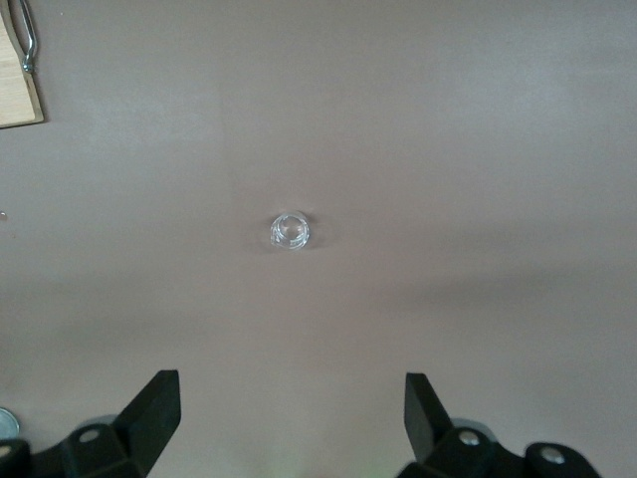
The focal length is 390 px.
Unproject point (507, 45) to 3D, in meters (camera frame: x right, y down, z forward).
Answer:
(0.243, -0.255, 0.497)

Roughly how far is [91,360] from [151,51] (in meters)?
0.463

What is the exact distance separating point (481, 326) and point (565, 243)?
170 mm

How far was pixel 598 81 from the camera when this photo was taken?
507 millimetres

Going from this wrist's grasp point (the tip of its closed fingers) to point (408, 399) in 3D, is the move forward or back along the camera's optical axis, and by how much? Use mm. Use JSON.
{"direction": "back", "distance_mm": 24}

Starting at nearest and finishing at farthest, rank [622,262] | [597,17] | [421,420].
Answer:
[421,420] → [597,17] → [622,262]

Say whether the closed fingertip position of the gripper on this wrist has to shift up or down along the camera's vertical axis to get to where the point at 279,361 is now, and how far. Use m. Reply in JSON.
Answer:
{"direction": "down", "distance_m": 0.127}

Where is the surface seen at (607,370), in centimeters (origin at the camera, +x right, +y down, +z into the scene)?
(44.9, 20.4, 59.7)

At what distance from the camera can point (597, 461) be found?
632mm

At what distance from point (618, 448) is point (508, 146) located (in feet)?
1.746

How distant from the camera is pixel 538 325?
0.580 m

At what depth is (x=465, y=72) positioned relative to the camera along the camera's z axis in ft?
1.653

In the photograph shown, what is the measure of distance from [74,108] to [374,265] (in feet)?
1.522

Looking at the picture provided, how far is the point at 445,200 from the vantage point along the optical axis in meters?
0.540

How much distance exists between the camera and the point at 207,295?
22.39 inches

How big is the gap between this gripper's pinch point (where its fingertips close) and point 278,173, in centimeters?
40.0

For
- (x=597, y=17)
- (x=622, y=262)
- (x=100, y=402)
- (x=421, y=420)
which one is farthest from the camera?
(x=100, y=402)

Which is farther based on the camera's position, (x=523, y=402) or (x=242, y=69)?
(x=523, y=402)

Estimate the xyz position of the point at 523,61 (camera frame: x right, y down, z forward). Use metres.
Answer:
(0.266, -0.236, 0.501)

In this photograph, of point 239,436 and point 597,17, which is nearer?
point 597,17

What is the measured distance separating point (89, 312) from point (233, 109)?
37.1cm

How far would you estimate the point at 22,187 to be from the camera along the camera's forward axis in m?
0.534

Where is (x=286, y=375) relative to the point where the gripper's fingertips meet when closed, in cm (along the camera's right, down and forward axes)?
(-4.3, 15.0, 43.4)

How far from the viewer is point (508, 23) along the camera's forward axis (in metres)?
0.492

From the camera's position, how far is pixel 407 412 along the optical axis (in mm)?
143

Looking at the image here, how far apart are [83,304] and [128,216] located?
0.514ft

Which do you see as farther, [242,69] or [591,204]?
[591,204]
